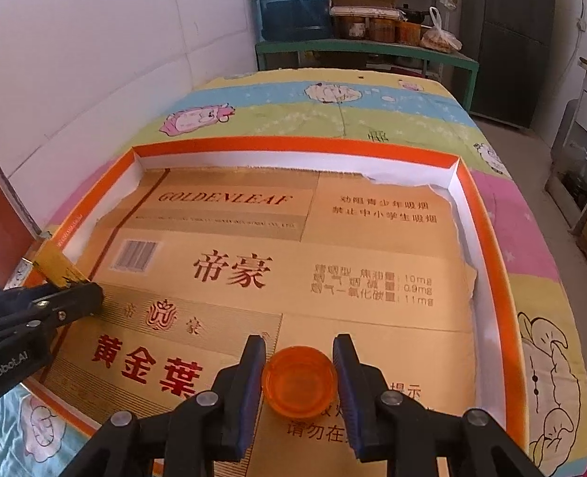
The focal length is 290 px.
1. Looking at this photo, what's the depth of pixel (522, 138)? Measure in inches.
Roughly 59.4 inches.
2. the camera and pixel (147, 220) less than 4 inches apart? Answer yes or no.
No.
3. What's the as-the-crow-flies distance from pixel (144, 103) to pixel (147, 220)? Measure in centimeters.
Roughly 32.2 centimeters.
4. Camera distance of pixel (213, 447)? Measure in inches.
Looks like 2.3 inches.
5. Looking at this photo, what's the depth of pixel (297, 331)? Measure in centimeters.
13.9 centimeters or so.
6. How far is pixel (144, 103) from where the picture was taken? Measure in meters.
Estimated at 0.405 meters.
